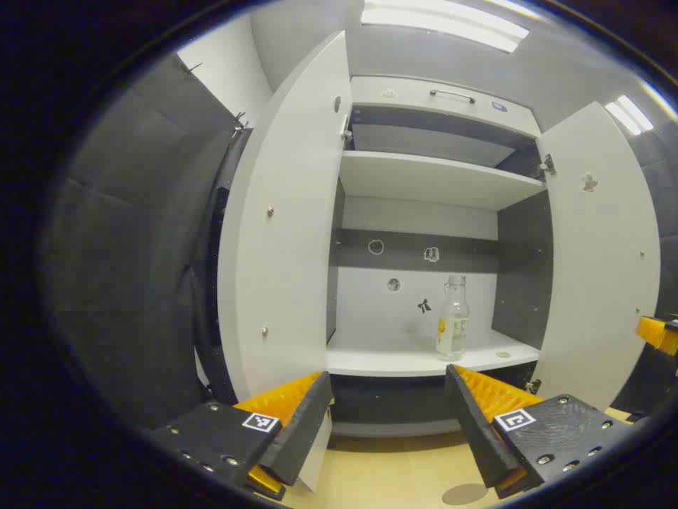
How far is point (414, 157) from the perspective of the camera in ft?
1.313

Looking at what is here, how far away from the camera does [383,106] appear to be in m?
0.406

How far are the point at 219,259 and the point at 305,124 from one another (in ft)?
0.568

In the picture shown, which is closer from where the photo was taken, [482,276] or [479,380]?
[479,380]

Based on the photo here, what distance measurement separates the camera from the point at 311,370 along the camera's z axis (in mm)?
272

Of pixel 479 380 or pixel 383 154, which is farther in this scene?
pixel 383 154

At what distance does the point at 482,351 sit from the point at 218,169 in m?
1.305

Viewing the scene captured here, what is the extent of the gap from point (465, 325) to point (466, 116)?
1.785 ft

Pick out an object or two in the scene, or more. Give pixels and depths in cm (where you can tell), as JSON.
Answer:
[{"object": "coaster", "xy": [464, 493]}, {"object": "cabinet", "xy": [424, 177], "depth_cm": 46.9}, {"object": "bottle", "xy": [453, 318], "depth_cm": 39.0}, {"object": "wooden table", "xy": [381, 474]}]

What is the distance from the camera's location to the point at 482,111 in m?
0.357

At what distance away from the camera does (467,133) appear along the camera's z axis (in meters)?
0.444

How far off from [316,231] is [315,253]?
0.033 meters

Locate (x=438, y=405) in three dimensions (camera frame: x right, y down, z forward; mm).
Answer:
(244, 470, 438)

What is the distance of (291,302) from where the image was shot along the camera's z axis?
0.217 m

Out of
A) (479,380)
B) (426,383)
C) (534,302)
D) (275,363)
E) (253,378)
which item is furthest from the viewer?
(426,383)

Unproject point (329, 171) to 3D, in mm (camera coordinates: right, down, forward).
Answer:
(-18, -142, 321)

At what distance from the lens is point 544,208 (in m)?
0.365

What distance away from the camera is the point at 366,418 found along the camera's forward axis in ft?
1.369
